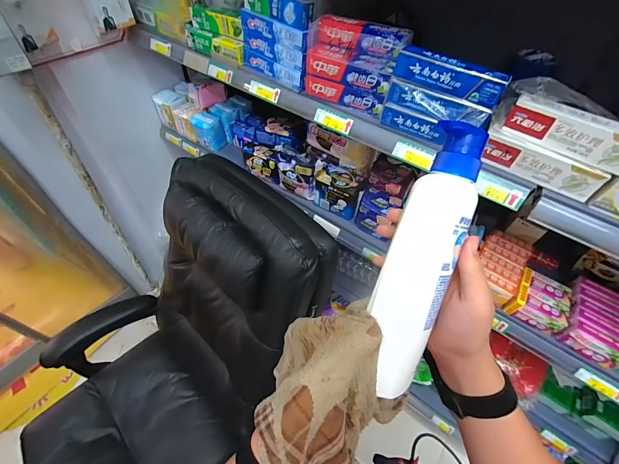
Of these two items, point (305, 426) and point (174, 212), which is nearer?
point (305, 426)

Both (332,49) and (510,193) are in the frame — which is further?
(332,49)

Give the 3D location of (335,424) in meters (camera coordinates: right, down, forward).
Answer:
(0.022, 0.158, 0.242)

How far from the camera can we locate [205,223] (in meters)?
0.665

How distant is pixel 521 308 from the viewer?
72.5cm

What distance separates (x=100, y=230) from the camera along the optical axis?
1315mm

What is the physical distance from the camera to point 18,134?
0.943 metres

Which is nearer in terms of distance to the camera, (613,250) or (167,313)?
(613,250)

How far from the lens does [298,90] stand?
70.0 centimetres

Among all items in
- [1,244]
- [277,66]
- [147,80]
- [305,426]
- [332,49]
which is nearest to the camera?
[305,426]

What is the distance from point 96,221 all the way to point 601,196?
1610 mm

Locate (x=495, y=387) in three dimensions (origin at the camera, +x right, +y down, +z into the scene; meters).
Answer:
(0.170, 0.142, 0.270)

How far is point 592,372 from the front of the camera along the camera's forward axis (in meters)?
0.699

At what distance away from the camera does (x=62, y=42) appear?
0.840 m

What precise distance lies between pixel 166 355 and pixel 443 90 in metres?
1.160

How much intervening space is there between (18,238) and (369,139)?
2.446 m

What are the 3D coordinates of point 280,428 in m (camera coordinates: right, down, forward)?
(-0.025, 0.164, 0.247)

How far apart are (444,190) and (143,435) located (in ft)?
3.951

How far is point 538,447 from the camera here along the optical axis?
269 mm

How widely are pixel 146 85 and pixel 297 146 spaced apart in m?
0.647

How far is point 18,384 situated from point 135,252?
846 mm

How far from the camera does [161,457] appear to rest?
3.079ft

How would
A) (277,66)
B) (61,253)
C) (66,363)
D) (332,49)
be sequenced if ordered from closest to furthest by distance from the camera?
(332,49) → (277,66) → (66,363) → (61,253)
